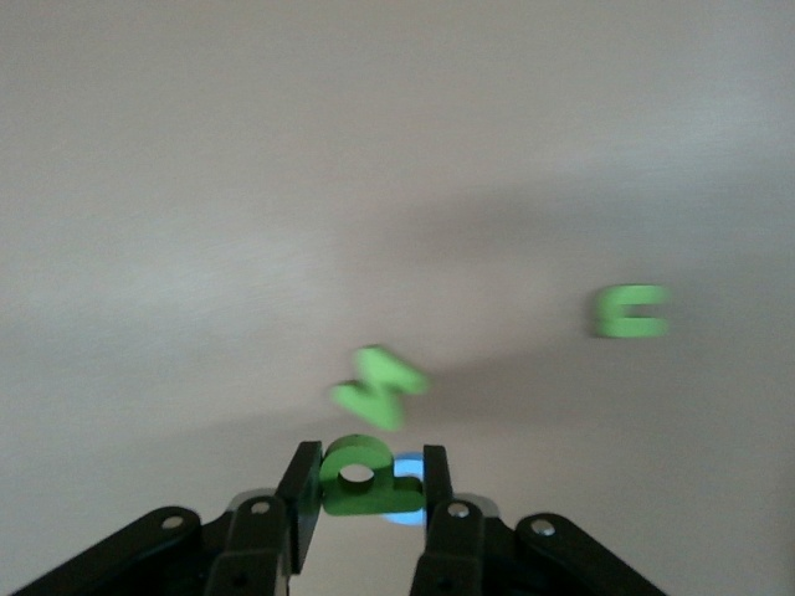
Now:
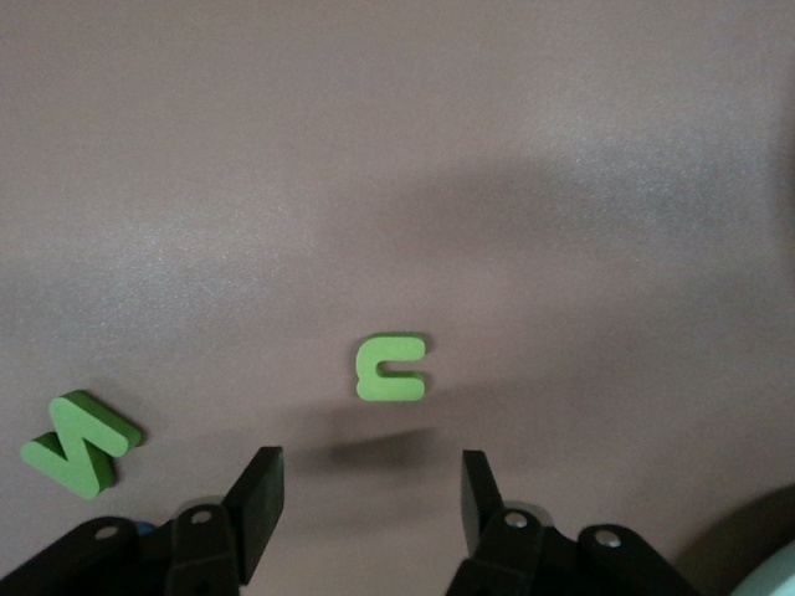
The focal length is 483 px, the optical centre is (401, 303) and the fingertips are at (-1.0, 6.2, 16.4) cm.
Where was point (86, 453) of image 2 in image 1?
[386, 393]
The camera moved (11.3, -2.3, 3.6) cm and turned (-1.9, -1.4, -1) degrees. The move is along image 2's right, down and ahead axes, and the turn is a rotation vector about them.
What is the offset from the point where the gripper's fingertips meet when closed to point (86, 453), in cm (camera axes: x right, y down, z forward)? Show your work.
Match in image 1: (386, 393)
Lens distortion: small
Corrected for the turn = (386, 393) rotated by (1.9, 1.4, 1) degrees = (396, 376)
Disparity in x = 396 − 86 = 310 px
Pixels from centre = 396 − 401 = -5 px
Depth = (focal length × move right − pixels from centre × move ahead) / disparity = (483 × 11.3 − (-5) × 3.6) / 310 = (5457.9 − (-18)) / 310 = 5475.9 / 310 = 17.7 cm
Right of the camera ≈ -11.7 cm
Down from the camera ≈ 5.6 cm
From the fingertips = (right, down, depth) − fingertips = (-11.7, 5.6, 17.7) − (-1.0, 6.2, 16.4) = (-10.7, -0.6, 1.3) cm
Between the fingers? no
